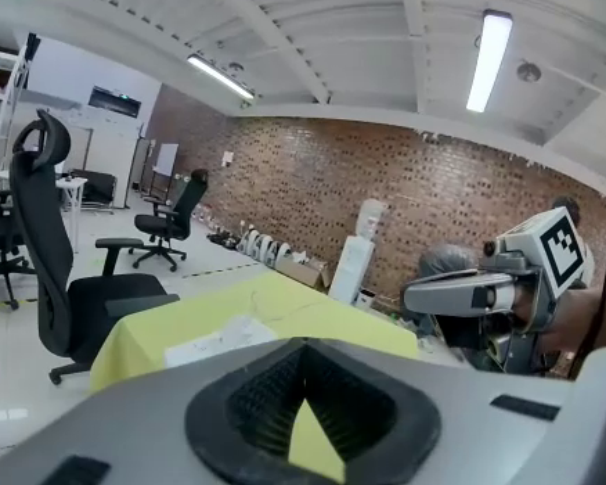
If you measured from the camera, would the point at [389, 318] or the point at [159, 315] be closer? Answer: the point at [159, 315]
Is distance camera to the strip located at [222, 337] smaller than 0.1 m? Answer yes or no. Answer: no
How far is the point at [194, 225] from where the picture was taken in m? Answer: 3.76 m
In this picture, how far from the camera is the point at [217, 111] in m? Answer: 4.03 m
Check if the point at [395, 57] is closer to camera than the point at [234, 182]. Answer yes or no. Answer: yes
How far away does the point at [426, 122] sit from the point where this was shot in m? Answer: 2.19 m
